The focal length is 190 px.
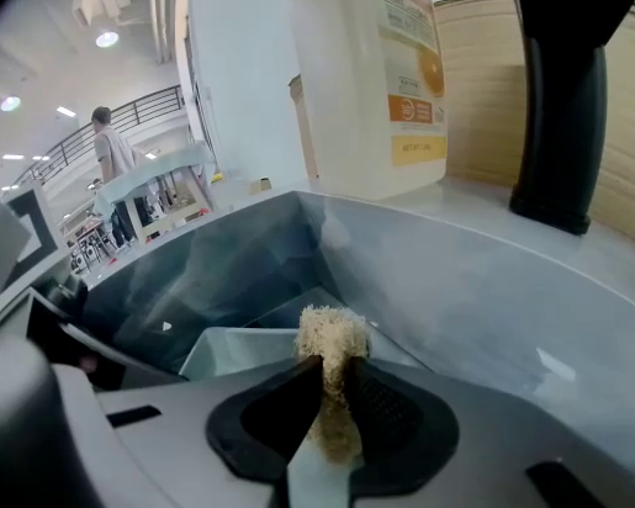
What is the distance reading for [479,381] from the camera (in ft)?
0.269

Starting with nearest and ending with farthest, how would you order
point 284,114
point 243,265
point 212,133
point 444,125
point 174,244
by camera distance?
1. point 444,125
2. point 174,244
3. point 243,265
4. point 284,114
5. point 212,133

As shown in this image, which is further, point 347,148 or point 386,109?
point 347,148

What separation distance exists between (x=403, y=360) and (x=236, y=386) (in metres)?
0.146

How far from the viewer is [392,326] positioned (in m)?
0.149

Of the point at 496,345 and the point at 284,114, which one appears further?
the point at 284,114

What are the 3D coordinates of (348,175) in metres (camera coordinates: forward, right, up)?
(0.119, 0.020, 0.053)

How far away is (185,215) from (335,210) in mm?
1147

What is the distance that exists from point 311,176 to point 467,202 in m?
0.412

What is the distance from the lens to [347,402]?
0.305 feet

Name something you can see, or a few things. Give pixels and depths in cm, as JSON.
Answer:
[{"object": "sponge", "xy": [332, 328], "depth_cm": 11.3}]

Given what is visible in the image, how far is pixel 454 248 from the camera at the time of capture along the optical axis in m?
0.075

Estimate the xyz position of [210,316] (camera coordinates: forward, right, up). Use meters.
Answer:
(0.190, -0.122, -0.068)

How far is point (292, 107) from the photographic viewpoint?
397mm

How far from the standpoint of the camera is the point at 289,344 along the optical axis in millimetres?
152

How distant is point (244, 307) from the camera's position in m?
0.211

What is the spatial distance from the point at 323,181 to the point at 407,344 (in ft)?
0.513

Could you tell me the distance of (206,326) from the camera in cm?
19.0
